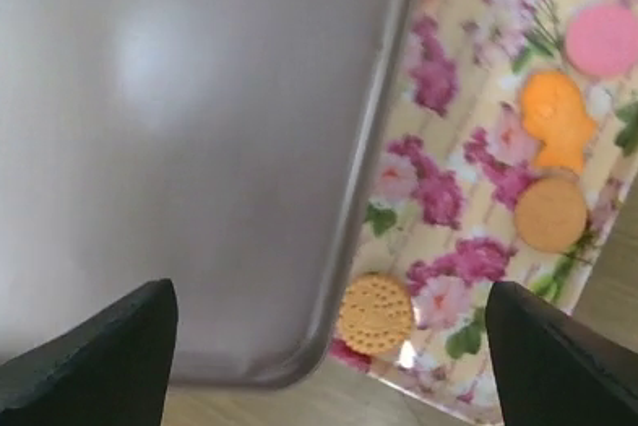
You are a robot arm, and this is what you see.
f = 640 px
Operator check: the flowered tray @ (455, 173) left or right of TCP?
right
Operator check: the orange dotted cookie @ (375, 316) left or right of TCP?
right
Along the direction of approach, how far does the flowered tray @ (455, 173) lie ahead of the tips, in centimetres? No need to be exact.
24 cm
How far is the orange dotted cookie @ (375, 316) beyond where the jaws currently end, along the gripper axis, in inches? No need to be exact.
6 in
